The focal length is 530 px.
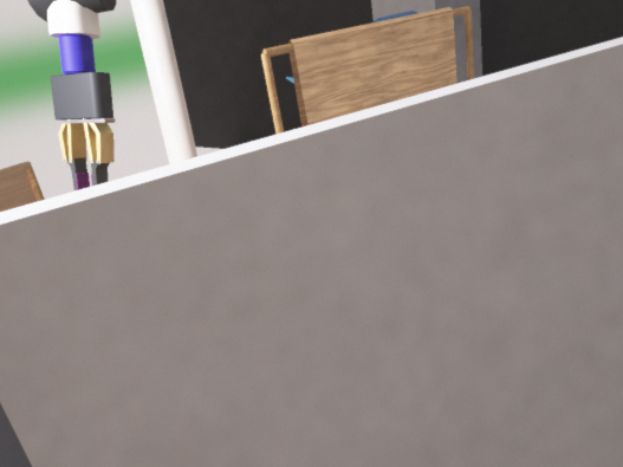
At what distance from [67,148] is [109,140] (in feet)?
0.278

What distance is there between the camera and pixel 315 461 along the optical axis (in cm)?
33.5

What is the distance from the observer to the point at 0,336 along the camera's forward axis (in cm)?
22.5

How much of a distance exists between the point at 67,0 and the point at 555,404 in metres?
0.766

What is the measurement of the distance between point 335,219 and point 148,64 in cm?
102.3

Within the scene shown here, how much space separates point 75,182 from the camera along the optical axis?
818 millimetres

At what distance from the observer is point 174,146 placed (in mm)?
1218

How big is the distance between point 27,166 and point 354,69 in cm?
194.2

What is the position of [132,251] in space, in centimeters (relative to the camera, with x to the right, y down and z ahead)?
(-8.1, 0.8, 24.3)

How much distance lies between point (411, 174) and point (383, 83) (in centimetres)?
52.7

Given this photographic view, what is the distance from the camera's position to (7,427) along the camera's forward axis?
2.012 meters

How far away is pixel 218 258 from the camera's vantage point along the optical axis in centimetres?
26.4

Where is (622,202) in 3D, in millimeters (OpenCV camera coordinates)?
(247, -24, 423)

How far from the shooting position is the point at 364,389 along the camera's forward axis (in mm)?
339

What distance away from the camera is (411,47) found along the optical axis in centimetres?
81.0

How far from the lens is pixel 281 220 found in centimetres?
27.6

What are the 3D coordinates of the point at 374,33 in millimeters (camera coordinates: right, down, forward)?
(90, -288, 770)
